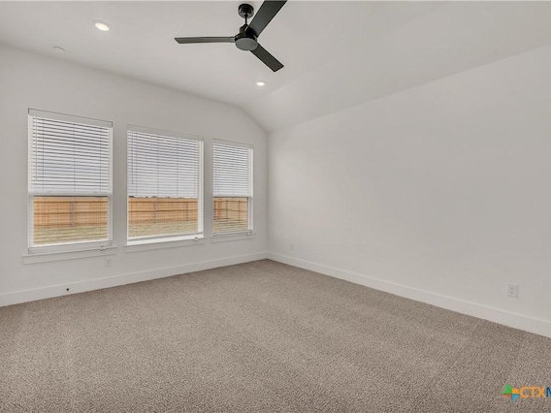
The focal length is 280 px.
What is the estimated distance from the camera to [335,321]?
290cm

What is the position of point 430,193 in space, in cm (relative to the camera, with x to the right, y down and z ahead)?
(184, -16, 339)

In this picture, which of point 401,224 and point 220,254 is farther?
point 220,254

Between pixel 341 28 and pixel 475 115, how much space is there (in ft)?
5.49

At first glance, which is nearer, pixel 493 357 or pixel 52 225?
pixel 493 357

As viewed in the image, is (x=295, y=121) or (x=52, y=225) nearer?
(x=52, y=225)

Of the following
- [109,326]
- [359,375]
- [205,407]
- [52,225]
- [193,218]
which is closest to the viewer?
[205,407]

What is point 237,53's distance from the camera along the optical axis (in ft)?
10.8

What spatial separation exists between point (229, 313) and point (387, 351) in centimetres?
160

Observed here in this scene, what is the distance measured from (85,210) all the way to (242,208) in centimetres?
254

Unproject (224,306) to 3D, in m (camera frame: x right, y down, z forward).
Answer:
(-0.59, 1.15, 3.26)

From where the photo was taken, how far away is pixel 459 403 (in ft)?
5.66

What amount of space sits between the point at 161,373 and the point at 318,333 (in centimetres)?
135

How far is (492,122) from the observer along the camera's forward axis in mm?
2895

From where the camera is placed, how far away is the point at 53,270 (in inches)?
137

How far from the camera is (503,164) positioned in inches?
112

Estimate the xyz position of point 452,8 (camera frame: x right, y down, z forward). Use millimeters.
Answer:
(1560, -1749, 2508)

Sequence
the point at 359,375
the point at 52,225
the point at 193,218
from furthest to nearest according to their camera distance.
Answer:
the point at 193,218 → the point at 52,225 → the point at 359,375

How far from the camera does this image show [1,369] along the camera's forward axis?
203cm

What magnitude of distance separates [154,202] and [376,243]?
131 inches

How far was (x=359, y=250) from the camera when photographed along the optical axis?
4.15m

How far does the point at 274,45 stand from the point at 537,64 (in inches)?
99.2

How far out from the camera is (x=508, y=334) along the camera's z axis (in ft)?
8.59
